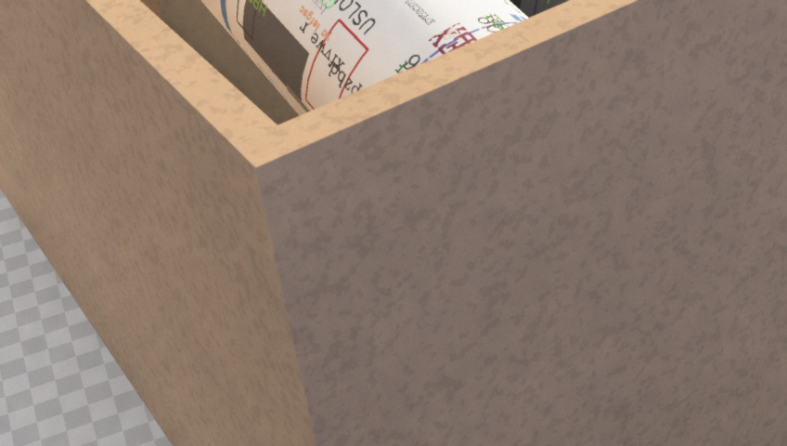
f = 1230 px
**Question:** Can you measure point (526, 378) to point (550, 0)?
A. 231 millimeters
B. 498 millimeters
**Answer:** A. 231 millimeters

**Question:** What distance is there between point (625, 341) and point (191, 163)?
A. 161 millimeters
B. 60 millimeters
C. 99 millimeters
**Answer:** C. 99 millimeters

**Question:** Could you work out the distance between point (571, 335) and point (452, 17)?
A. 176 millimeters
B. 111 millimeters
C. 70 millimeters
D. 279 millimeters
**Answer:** C. 70 millimeters

